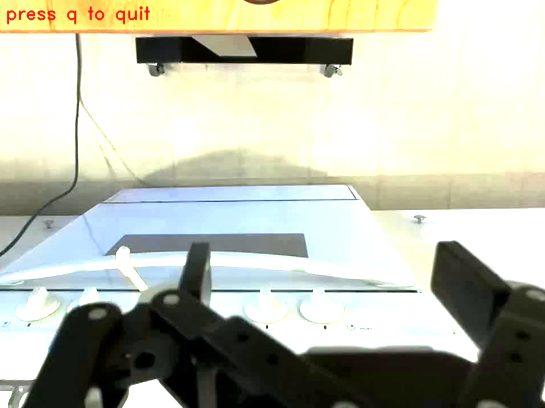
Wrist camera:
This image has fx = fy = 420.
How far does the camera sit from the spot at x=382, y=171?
It's about 1.390 meters away.
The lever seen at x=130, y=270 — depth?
It's roughly 0.609 meters from the lens.
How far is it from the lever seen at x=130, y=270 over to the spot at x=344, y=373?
I get 0.569 meters.
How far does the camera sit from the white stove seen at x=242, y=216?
1.000 meters or so.
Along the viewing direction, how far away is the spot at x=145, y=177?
1.409 meters.
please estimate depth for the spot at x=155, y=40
Looks like 1.177 meters.
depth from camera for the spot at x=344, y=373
0.090 meters, roughly.
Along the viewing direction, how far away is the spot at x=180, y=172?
It's roughly 1.402 meters from the lens.
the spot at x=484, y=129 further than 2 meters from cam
No.
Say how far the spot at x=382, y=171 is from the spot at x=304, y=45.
I'd say 0.484 meters.
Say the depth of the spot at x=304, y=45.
1.168 meters, roughly.
